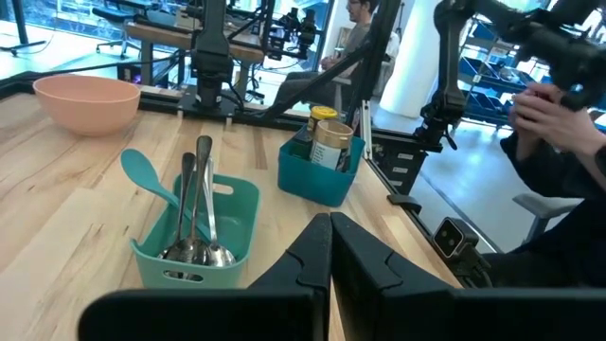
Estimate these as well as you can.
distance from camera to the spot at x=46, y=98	0.454 meters.
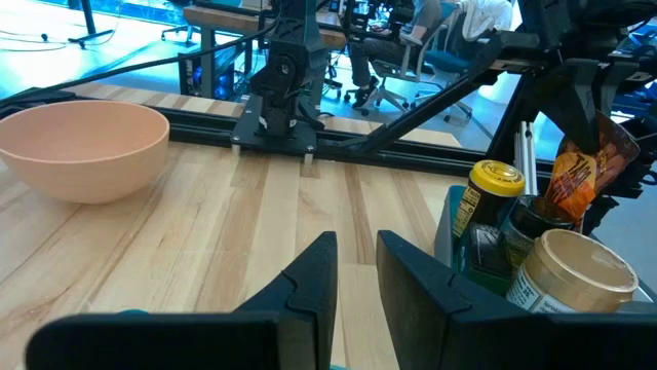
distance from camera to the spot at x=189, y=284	0.289 meters.
